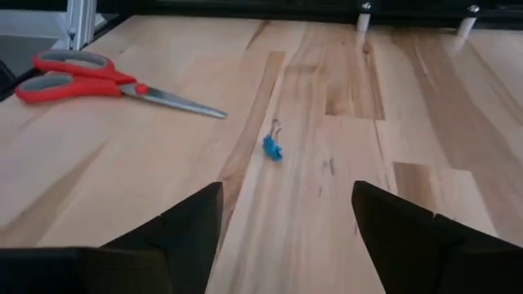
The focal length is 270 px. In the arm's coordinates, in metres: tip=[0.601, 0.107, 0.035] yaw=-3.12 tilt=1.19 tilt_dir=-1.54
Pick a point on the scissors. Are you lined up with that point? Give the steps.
Scissors: pixel (93, 78)
Going straight down, the gripper lands at: (289, 234)
Gap right in the picture ~ -0.158 m
Gap up in the picture ~ 0.137 m
Picture right, in the arm's axes = (cos(yaw), sin(yaw)) = (cos(-3.12), sin(-3.12)) = (-1.000, -0.022)
Picture up, in the arm's axes = (-sin(yaw), cos(yaw)) = (0.022, -1.000)
Move = gap right * picture right + gap up * picture up = -0.158 * (-1.000, -0.022) + 0.137 * (0.022, -1.000) = (0.161, -0.134) m
New position = tip + move = (0.601, 0.107) + (0.161, -0.134) = (0.762, -0.027) m
Length of the move = sqrt(0.161**2 + (-0.134)**2) = 0.209 m
Lined up (within 0.02 m)? 0.209 >= 0.02, so no
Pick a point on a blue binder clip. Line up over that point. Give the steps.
Blue binder clip: pixel (271, 147)
Going straight down, the gripper lands at: (289, 234)
Gap right in the picture ~ -0.008 m
Gap up in the picture ~ 0.057 m
Picture right, in the arm's axes = (cos(yaw), sin(yaw)) = (cos(-3.12), sin(-3.12)) = (-1.000, -0.022)
Picture up, in the arm's axes = (-sin(yaw), cos(yaw)) = (0.022, -1.000)
Move = gap right * picture right + gap up * picture up = -0.008 * (-1.000, -0.022) + 0.057 * (0.022, -1.000) = (0.009, -0.057) m
New position = tip + move = (0.601, 0.107) + (0.009, -0.057) = (0.610, 0.050) m
Length of the move = sqrt(0.009**2 + (-0.057)**2) = 0.058 m
Lined up to begin with (within 0.02 m)? 0.058 >= 0.02, so no
